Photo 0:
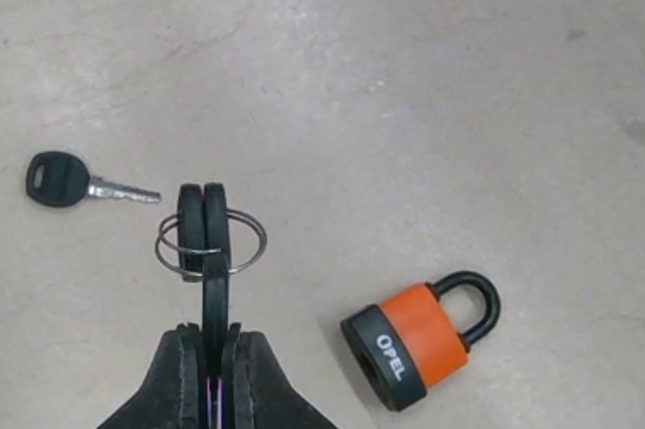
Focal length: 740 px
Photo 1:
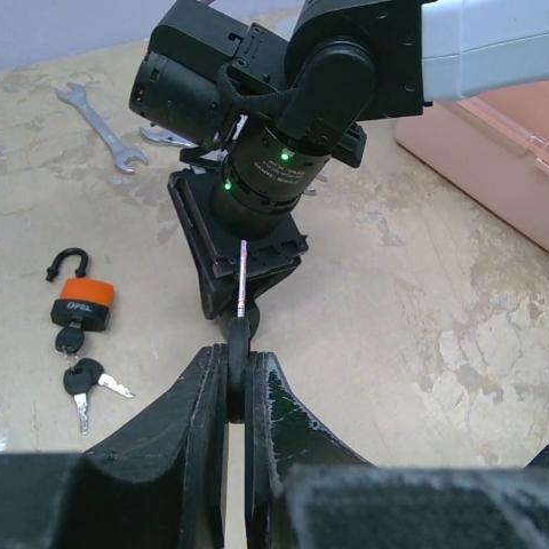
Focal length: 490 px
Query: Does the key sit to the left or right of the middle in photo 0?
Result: Left.
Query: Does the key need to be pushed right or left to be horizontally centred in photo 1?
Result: Right.
